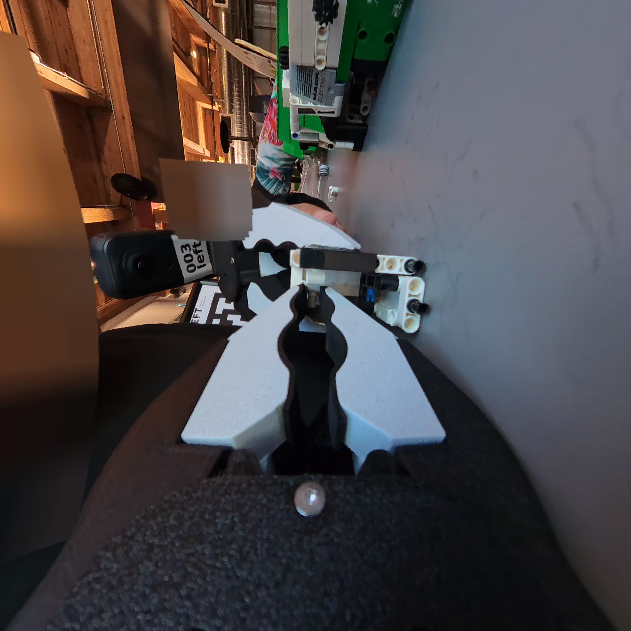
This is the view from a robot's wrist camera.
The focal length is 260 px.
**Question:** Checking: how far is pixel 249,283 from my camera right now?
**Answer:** 0.207 meters

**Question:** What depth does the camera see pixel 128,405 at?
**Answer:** 0.252 meters

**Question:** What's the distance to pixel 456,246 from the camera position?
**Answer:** 0.090 meters

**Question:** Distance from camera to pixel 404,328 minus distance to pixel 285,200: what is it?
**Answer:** -0.120 meters

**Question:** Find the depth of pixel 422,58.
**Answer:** 0.122 meters

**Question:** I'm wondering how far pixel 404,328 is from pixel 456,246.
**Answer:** 0.039 meters

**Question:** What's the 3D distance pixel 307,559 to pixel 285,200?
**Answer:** 0.240 meters

